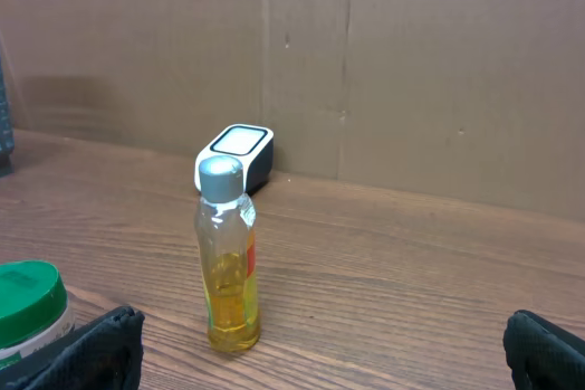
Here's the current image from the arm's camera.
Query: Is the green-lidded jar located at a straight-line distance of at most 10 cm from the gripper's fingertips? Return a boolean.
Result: false
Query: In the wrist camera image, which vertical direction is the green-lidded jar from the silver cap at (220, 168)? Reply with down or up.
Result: down
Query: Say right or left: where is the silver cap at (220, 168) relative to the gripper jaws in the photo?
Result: left
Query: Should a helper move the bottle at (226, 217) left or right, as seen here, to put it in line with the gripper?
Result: right
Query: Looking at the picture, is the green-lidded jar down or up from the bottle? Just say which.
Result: down
